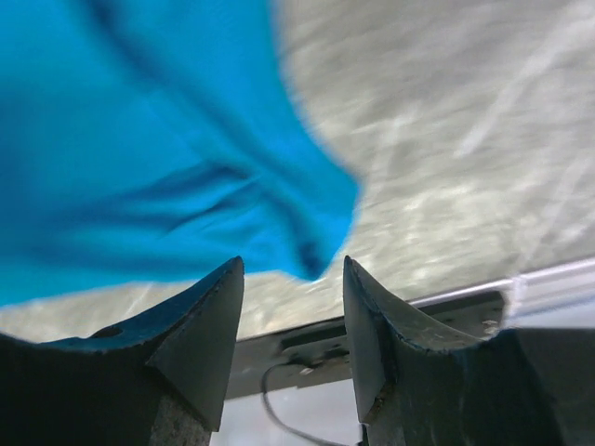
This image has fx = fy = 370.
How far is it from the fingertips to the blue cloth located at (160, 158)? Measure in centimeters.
Looks like 9.0 centimeters.
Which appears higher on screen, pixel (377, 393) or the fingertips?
The fingertips are higher in the shot.
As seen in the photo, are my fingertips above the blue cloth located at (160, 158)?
No.
